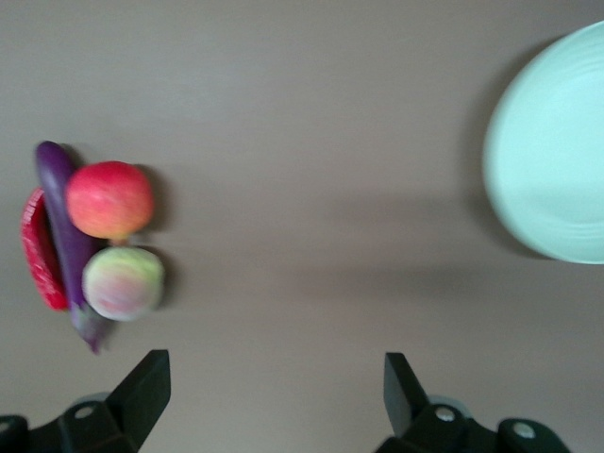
**The eggplant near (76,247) right or left of gripper?**
left

**Considering the location of the eggplant near (76,247), what displacement along the camera's left/right, up/down and forward/back would the plate near (544,142) need to reach it? (Unit: cm) Positive means right and down and forward.**
-47.4, 10.5, 2.7

**With the red fruit near (108,193) as reference, answer right or left: where is the plate near (544,142) in the image?**
right

